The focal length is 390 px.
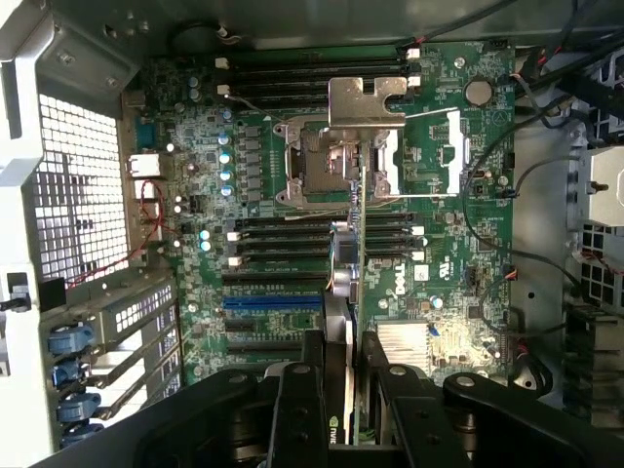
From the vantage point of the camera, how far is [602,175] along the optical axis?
22.4cm

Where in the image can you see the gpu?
(360,244)

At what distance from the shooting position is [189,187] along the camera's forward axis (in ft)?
1.057

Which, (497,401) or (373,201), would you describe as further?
(373,201)

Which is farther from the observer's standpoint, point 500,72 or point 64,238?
point 500,72

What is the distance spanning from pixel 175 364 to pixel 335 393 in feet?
0.771

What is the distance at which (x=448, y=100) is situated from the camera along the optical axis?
303mm

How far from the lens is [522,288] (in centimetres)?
33.2

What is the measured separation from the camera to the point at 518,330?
0.334m

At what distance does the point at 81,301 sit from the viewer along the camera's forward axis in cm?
23.4

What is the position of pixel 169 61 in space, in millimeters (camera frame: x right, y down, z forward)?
(-117, -145, 312)

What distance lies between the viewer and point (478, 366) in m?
0.325

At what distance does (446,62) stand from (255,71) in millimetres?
151

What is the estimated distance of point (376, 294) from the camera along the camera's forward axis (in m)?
0.325

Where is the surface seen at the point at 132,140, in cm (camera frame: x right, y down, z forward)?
(-14.2, -7.7, 30.2)

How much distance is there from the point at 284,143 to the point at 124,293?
165mm

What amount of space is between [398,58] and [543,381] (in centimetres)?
29.2

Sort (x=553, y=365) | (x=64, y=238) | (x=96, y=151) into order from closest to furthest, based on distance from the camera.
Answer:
1. (x=64, y=238)
2. (x=96, y=151)
3. (x=553, y=365)
